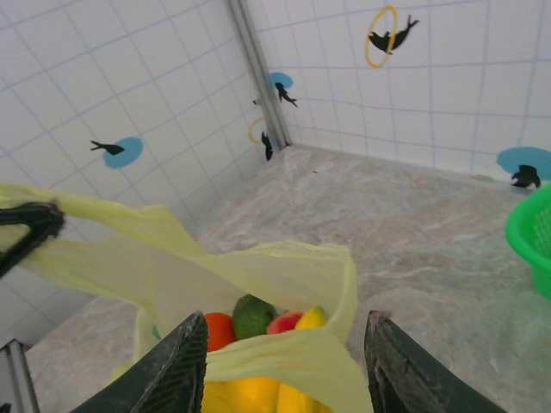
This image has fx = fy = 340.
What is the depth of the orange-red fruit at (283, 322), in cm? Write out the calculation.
Actual span ≈ 4.0 cm
Opposite edges: (268, 327), (301, 317)
Span in the image = √((301 − 268)² + (327 − 317)²) = 34 px
Distance = focal length × actual span ÷ span in the image = 340 × 4.0 ÷ 34 = 40.0 cm
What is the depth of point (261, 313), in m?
0.402
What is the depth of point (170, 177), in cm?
75.5
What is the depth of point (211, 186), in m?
0.838
